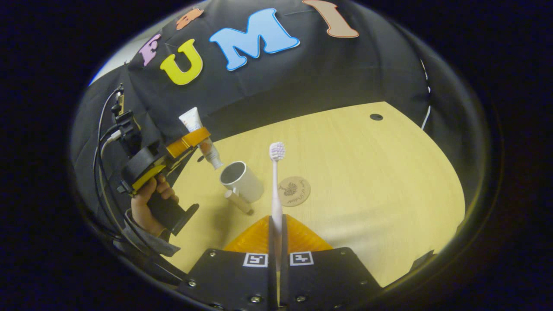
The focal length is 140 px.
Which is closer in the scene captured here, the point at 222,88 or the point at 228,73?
the point at 228,73

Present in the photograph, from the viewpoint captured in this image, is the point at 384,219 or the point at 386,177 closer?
the point at 384,219

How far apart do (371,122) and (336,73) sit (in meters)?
0.27

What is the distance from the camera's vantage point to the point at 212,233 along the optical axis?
30.4 cm

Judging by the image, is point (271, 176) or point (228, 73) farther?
point (228, 73)

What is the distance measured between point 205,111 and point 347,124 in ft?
2.38

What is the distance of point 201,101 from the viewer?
0.63 meters

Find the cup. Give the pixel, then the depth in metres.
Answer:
(242,181), 0.300 metres

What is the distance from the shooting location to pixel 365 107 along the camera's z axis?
0.51m

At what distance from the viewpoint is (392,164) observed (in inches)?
10.58

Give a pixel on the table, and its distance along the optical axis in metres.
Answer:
[367, 181], 0.274 metres

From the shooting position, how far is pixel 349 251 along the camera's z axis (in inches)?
2.41

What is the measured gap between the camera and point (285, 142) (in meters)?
0.52

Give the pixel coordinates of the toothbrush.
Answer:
(275, 190)

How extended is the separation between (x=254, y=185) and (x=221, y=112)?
55.3 cm

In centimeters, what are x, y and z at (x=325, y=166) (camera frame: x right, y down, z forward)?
(13.2, 2.0, 36.2)

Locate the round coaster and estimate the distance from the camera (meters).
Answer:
(294, 191), 0.331 meters

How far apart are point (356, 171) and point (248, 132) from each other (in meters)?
0.57

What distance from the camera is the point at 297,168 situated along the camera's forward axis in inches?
15.46

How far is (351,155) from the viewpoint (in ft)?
1.16

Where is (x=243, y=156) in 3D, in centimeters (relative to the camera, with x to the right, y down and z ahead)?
(-13.3, -1.6, 54.5)
